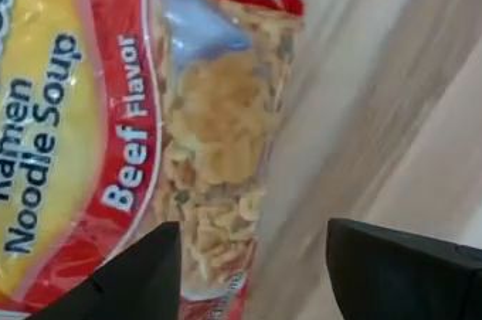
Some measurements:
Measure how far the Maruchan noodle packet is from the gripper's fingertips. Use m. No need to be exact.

approx. 0.07 m

